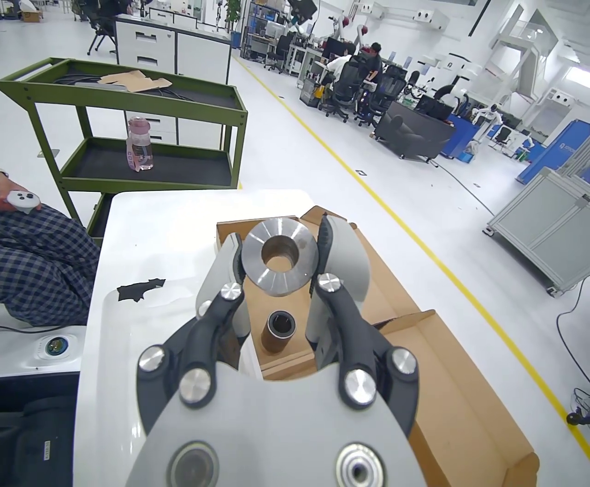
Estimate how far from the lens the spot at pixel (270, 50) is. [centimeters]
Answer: 502.4 cm.
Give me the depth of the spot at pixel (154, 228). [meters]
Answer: 0.534 m.
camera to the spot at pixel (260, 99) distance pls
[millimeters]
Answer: 3467 mm.
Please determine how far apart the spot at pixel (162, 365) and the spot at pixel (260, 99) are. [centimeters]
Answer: 407.2 cm.
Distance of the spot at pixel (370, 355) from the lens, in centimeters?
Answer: 6.5 cm.
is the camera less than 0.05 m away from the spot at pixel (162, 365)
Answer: Nope.
